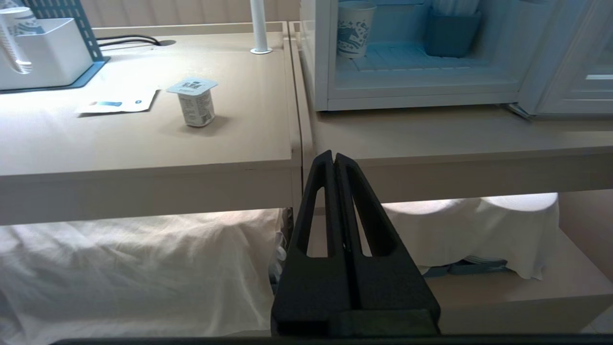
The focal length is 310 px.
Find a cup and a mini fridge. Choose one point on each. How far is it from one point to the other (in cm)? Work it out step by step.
Cup: pixel (194, 101), depth ≈ 48.6 cm
Mini fridge: pixel (321, 57), depth ≈ 47.1 cm
Gap across the image ≈ 20.7 cm
Depth gap = 48.6 − 47.1 = 1.5 cm
Straight-line distance = √(gap across the image² + depth gap²) = √(20.7² + 1.5²) = 20.8 cm
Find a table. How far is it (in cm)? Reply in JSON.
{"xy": [143, 144], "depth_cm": 48.2}
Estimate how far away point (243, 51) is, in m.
0.825
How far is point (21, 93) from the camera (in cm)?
63.8
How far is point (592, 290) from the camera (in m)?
0.843
